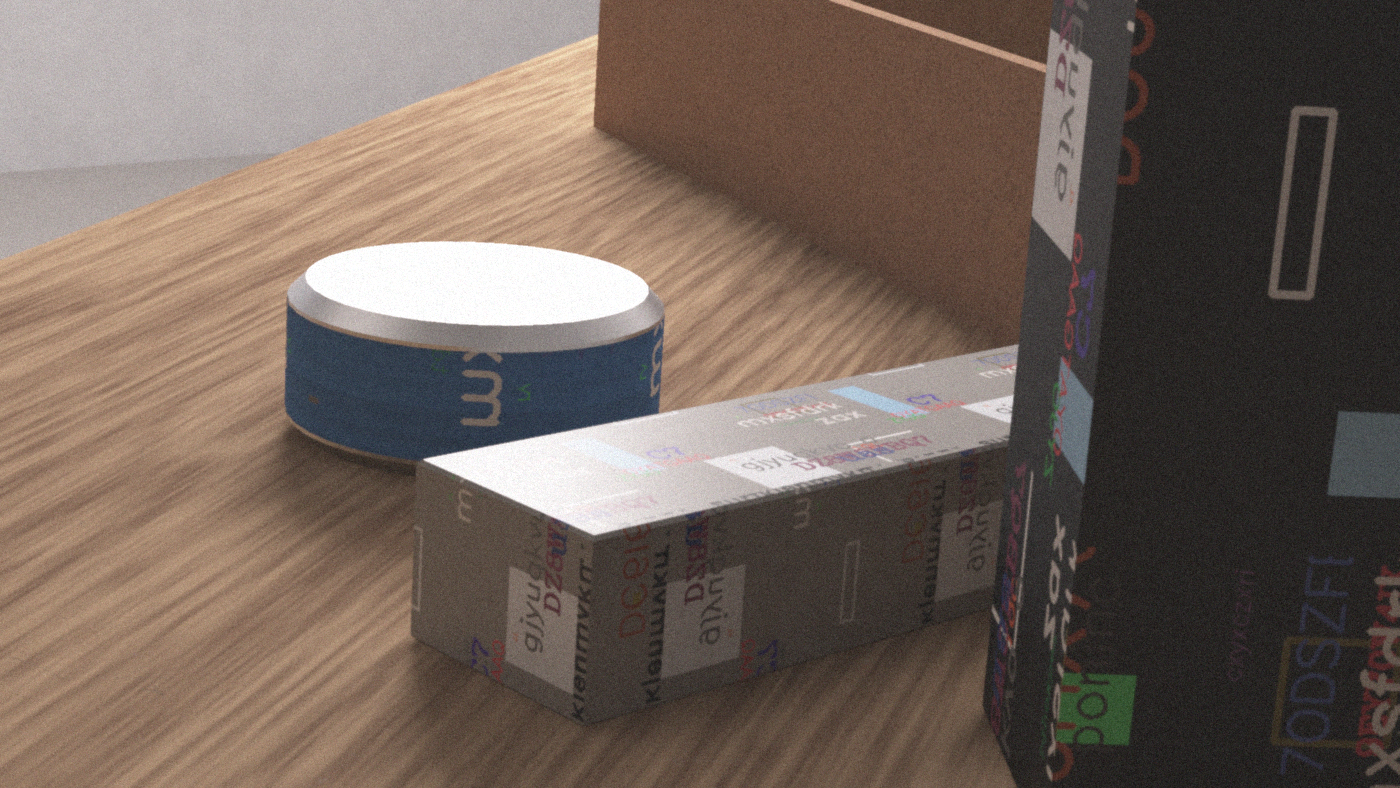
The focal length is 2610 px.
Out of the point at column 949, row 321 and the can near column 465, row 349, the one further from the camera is the point at column 949, row 321.
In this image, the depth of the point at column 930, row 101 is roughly 0.737 meters.
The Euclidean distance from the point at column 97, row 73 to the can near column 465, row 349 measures 3.754 meters.
